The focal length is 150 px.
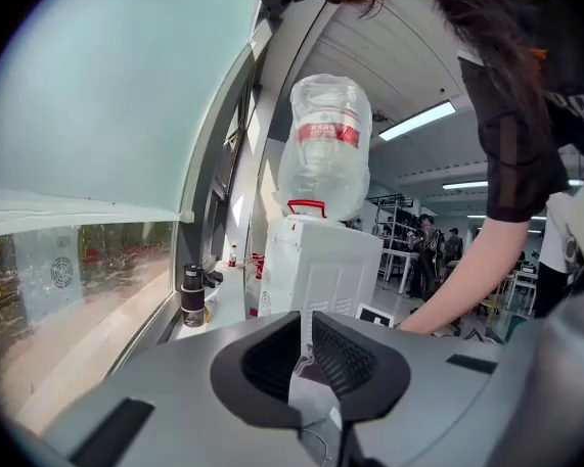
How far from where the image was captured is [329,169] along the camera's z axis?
0.37 metres

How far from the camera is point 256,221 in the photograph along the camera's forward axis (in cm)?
170.1

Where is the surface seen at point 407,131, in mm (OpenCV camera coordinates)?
(1625, -1493, 1634)

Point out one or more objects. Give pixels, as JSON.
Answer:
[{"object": "clear upturned water bottle", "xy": [329, 139]}]

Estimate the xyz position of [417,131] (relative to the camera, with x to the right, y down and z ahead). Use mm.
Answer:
(2143, -1809, 1899)

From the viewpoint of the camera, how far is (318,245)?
0.32 meters

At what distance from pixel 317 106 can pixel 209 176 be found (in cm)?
57.5

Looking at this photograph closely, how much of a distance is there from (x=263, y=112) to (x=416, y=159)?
3321 mm

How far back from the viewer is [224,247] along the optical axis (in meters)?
1.60

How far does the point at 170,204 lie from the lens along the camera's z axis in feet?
1.90

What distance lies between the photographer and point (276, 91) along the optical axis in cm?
168.0

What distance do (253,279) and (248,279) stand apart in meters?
0.08

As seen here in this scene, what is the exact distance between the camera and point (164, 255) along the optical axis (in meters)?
0.62

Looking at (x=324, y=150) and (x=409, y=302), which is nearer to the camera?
(x=324, y=150)

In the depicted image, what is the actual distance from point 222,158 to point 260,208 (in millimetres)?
684

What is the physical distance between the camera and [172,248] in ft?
2.15

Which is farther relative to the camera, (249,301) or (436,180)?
(436,180)

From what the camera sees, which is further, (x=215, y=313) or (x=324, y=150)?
(x=215, y=313)
